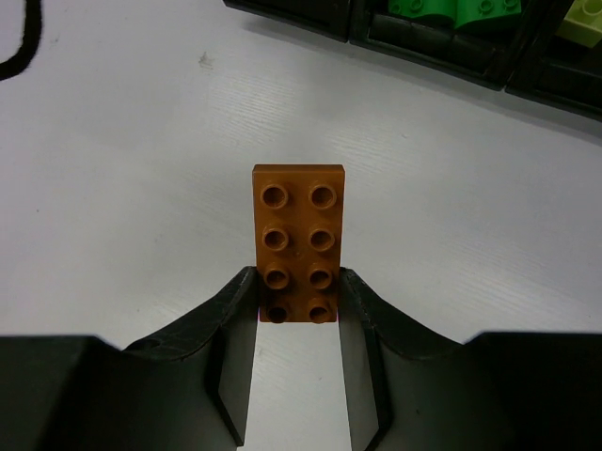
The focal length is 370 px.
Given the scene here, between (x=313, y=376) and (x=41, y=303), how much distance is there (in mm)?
293

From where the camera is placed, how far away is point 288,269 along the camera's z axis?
0.138 m

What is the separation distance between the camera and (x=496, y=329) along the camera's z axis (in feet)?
0.879

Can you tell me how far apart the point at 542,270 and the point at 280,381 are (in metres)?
0.218

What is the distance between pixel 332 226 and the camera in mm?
132

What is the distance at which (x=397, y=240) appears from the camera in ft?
0.958

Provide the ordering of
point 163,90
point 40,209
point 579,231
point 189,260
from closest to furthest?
point 579,231 < point 189,260 < point 163,90 < point 40,209

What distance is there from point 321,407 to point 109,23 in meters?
0.430

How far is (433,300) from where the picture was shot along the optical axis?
0.281m

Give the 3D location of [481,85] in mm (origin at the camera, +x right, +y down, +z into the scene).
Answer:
(142, -107, 285)

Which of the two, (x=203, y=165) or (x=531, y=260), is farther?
(x=203, y=165)

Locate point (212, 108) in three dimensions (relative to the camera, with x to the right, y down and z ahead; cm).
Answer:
(-8.0, -10.8, 34.6)

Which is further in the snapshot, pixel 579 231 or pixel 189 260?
pixel 189 260

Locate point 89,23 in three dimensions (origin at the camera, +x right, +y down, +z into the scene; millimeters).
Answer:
(-224, -217, 395)

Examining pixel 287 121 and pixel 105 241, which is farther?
pixel 105 241

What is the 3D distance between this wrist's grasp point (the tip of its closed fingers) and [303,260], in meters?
0.015

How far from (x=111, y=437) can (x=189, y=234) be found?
12.16 inches

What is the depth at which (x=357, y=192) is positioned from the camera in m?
0.303

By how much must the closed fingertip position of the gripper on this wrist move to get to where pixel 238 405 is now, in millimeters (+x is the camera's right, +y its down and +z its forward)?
(-16, 29, -48)

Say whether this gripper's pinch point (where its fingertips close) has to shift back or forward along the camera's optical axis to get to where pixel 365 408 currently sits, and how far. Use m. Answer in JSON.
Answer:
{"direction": "back", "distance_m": 0.067}

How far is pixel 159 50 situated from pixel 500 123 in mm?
321

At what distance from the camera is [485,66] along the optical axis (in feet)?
0.829

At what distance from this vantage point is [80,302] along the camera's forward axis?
1.205ft

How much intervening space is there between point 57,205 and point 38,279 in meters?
0.081

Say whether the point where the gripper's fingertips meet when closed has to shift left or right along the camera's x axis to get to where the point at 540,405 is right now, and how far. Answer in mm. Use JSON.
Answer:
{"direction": "right", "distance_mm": 19}

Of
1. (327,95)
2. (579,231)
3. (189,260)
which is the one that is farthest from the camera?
(189,260)

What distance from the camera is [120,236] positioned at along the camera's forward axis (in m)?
0.361
